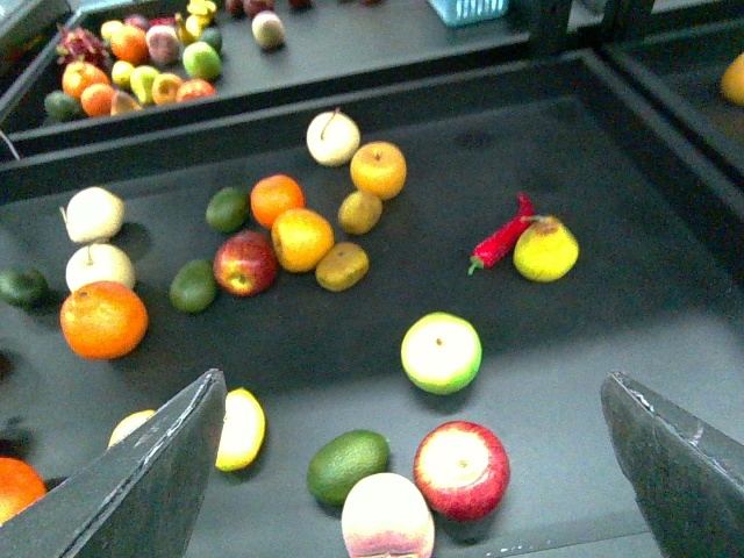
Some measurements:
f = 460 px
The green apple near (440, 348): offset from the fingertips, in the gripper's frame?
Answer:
5.9 centimetres right, 21.7 centimetres down and 29.4 centimetres forward.
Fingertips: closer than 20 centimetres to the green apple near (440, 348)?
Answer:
No.
